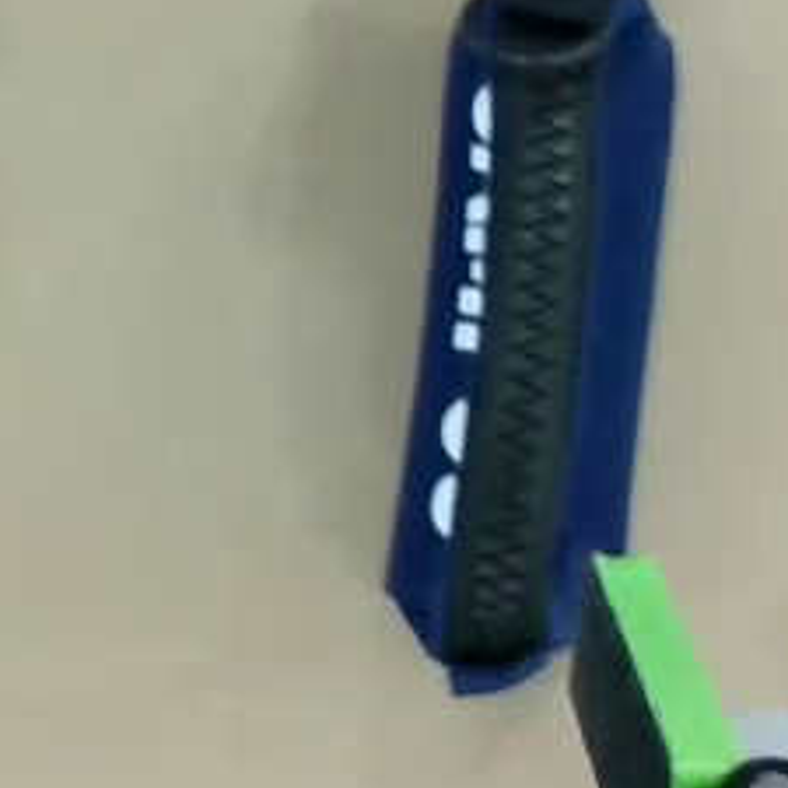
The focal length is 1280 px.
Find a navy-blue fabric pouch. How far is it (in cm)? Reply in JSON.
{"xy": [562, 57], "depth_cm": 32.9}
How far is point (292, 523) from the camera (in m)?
0.425
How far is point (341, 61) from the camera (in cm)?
44.8
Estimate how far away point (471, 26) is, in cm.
34.8
